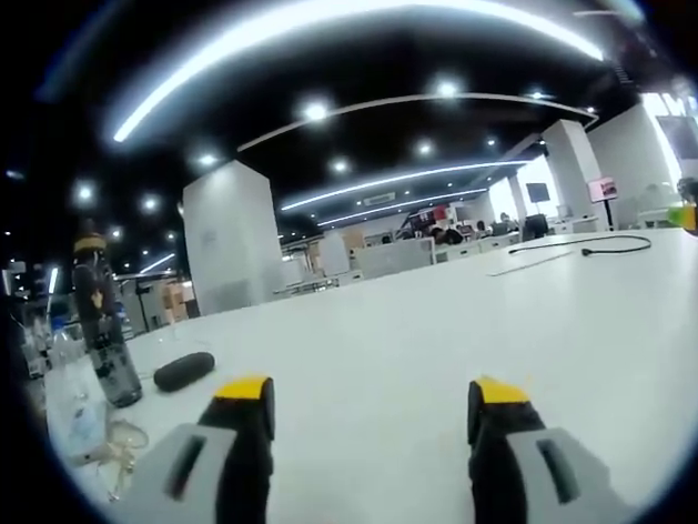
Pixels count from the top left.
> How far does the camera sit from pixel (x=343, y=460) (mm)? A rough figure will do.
97 mm.
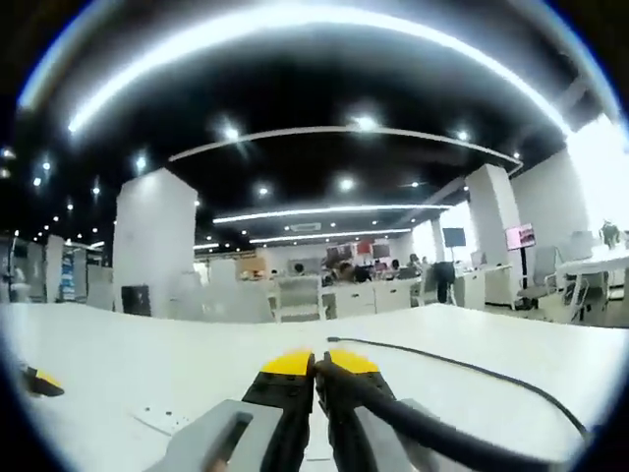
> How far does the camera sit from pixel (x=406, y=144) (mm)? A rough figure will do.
2848 mm.
